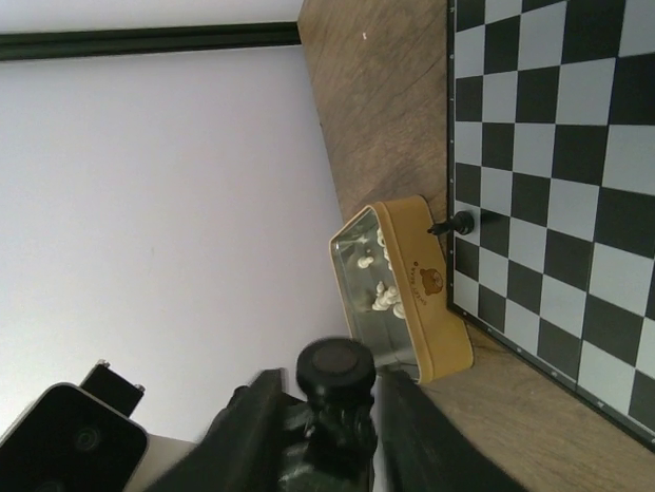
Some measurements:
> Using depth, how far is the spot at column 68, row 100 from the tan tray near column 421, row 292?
62.3 cm.
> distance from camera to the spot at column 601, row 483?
27.7 cm.
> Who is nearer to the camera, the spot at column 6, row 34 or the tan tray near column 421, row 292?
The tan tray near column 421, row 292.
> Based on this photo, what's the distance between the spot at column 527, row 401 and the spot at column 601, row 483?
6.8 cm.
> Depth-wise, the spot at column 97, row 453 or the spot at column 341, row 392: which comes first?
The spot at column 341, row 392.
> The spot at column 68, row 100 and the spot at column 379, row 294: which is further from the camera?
The spot at column 68, row 100.
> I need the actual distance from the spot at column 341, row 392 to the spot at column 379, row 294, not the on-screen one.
46.1 cm.
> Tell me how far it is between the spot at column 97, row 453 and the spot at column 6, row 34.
72.6 cm.
